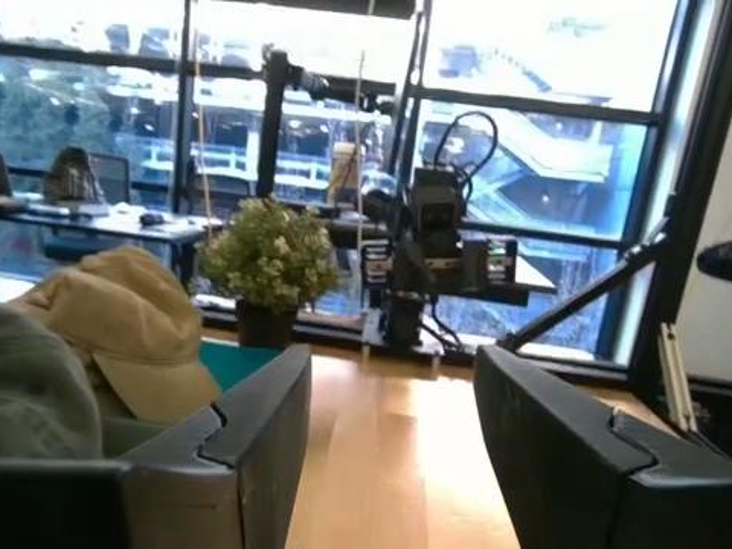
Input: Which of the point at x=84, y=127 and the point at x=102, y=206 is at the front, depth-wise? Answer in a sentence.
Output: The closer one is the point at x=102, y=206.
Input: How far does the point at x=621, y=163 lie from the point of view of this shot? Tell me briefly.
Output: 2.97 m, roughly.
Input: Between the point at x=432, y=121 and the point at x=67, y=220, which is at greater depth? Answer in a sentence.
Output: The point at x=432, y=121 is more distant.
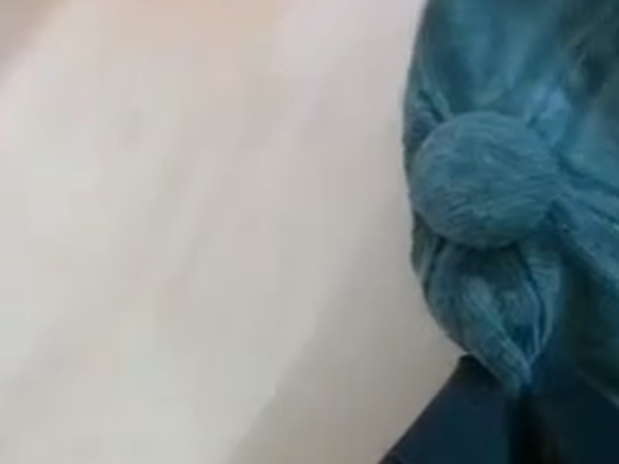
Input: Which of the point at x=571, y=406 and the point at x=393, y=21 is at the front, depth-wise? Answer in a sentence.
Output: The closer one is the point at x=571, y=406.
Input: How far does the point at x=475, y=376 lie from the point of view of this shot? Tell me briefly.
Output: 0.09 m, roughly.
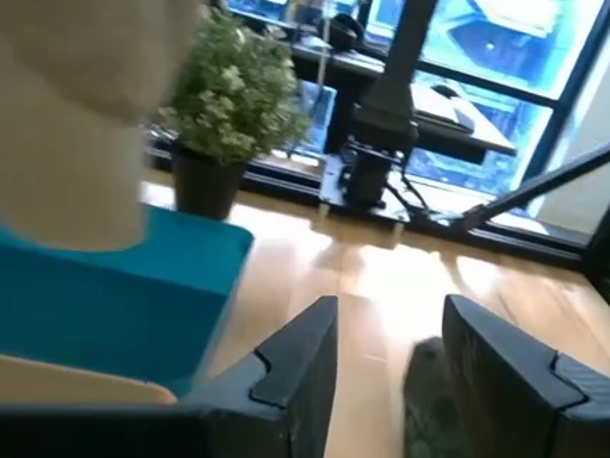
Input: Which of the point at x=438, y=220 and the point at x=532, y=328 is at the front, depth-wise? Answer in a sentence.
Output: The closer one is the point at x=532, y=328.
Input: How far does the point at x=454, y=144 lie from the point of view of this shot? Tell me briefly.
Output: 1.05 m, roughly.
